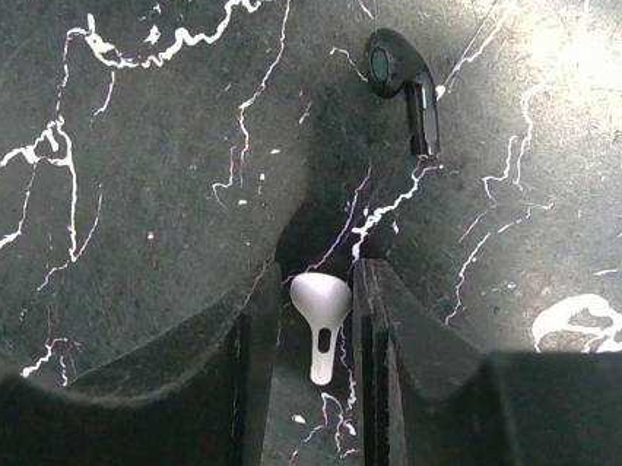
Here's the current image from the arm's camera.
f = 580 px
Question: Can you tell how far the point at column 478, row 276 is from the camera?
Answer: 5.8 inches

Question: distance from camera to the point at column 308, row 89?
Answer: 5.6 inches

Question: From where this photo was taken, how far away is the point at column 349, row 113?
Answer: 5.6 inches

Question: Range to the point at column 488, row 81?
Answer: 5.2 inches

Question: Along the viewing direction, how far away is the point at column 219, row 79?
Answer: 5.8 inches

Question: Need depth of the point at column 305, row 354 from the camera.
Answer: 6.4 inches

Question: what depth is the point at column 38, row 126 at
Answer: 6.4 inches

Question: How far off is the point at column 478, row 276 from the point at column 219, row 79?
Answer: 3.3 inches

